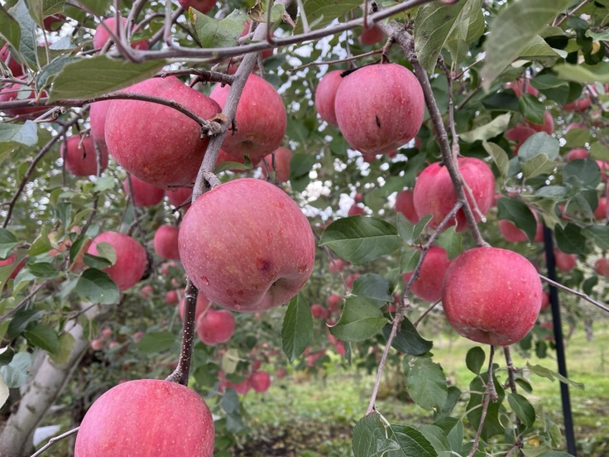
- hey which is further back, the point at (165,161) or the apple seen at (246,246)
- the point at (165,161)
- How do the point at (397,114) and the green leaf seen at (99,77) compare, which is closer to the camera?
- the green leaf seen at (99,77)
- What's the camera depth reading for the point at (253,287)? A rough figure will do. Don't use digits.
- forty-three centimetres
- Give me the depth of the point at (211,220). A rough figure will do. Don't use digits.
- forty-two centimetres
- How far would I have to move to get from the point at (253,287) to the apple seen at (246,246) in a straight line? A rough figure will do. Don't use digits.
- three centimetres
